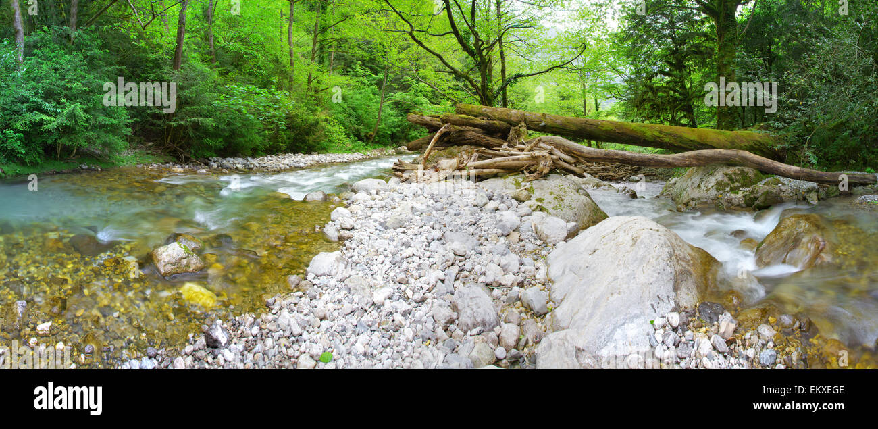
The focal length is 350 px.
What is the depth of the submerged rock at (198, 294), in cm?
357.0
